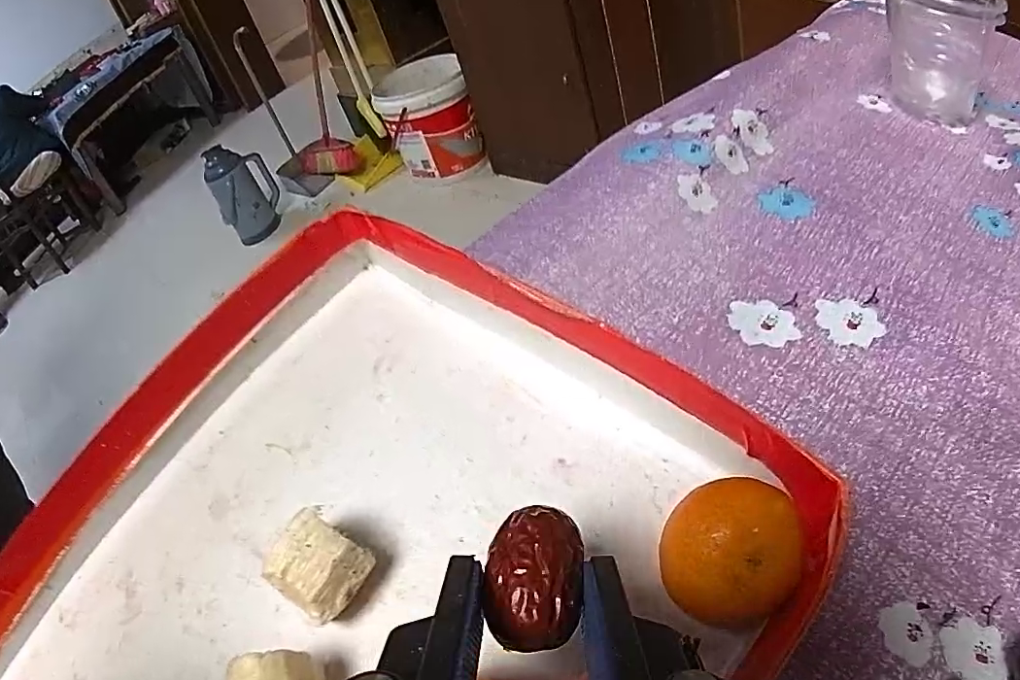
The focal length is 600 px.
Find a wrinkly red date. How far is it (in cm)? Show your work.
Position in the image: (531, 577)
Endpoints: (484, 577), (583, 581)
Size in pixels = √((583 - 484)² + (581 - 577)²) = 99 px
Physical size ≈ 1.9 cm
Distance from the camera = focal length · physical size / size in pixels = 600 · 1.9 / 99 = 11.5 cm
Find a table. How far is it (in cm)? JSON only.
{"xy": [947, 257], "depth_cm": 19.4}
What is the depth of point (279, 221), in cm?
188.9
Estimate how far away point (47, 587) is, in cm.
17.3
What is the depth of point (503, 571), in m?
0.114
